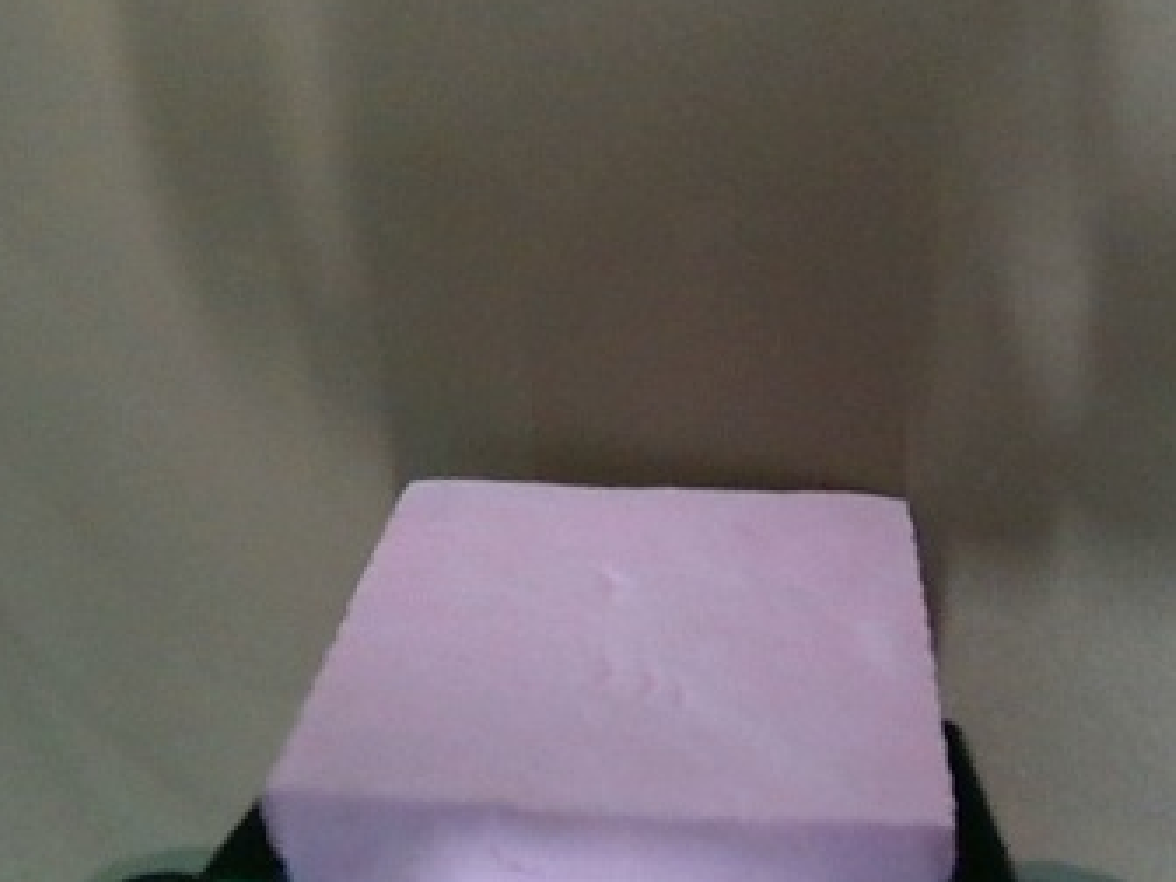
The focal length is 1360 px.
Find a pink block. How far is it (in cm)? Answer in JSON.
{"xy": [610, 803], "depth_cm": 12.3}
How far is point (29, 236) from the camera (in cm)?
20.7
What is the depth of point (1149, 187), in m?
0.14
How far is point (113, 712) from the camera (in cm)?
23.8
